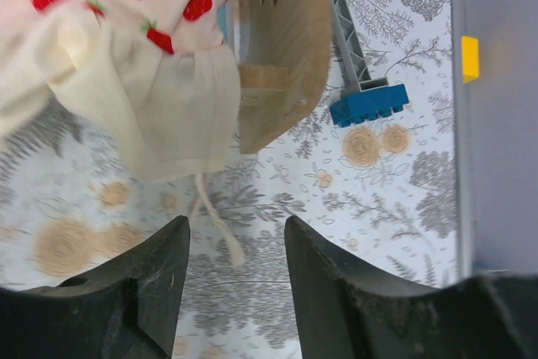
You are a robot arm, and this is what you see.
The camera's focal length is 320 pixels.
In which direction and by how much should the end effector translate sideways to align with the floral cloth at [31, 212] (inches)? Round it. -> Left: 6 inches.
